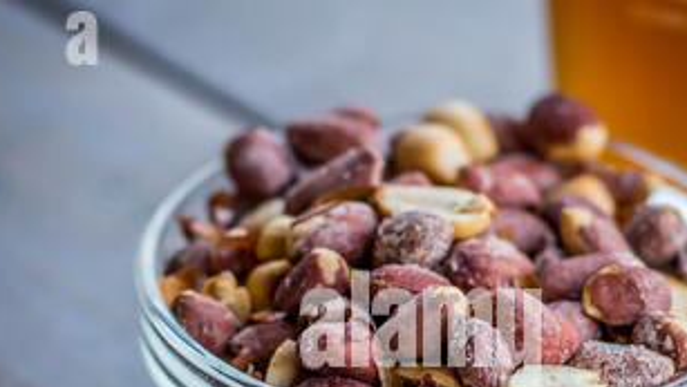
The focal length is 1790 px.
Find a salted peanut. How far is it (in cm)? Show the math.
Location: (439, 204)
Edges: (377, 193), (491, 215)
Apparent size = √((491 - 377)² + (215 - 193)²) = 116 px
Actual size ≈ 1.8 cm
Distance from the camera = focal length × actual size / apparent size = 1790 × 1.8 / 116 = 27.8 cm
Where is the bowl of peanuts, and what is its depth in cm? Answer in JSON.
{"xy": [453, 332], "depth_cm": 25.7}
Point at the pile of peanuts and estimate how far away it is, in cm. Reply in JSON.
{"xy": [450, 265], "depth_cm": 27.2}
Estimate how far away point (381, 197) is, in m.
0.28
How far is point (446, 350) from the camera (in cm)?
25.8
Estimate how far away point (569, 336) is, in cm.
26.3
